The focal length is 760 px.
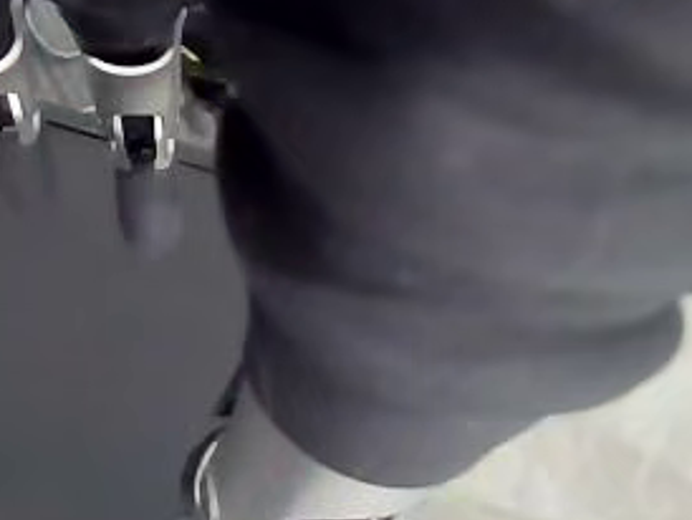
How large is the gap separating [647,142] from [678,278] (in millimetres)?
15

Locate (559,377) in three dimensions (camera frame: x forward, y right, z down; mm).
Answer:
(66, 17, 10)

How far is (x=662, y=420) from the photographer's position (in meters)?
0.32

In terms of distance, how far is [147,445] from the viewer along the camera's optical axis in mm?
348

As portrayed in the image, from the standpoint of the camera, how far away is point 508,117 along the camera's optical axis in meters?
0.05

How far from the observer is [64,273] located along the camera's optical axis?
43.3 centimetres

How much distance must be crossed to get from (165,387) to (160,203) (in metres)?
0.23

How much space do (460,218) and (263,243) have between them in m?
0.02

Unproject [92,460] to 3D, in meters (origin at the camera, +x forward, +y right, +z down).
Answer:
(0.348, -0.122, 0.096)

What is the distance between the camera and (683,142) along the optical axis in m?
0.05

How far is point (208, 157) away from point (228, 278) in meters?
0.10

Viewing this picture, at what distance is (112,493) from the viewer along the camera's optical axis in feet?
1.10

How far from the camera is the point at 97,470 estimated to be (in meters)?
0.34

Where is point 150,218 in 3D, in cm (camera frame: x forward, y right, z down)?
(15.5, -4.1, -0.8)

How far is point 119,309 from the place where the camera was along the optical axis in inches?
16.02

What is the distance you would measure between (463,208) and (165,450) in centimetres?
32.0

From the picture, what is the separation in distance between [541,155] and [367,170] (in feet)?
0.04

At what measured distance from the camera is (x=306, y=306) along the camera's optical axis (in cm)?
6.1
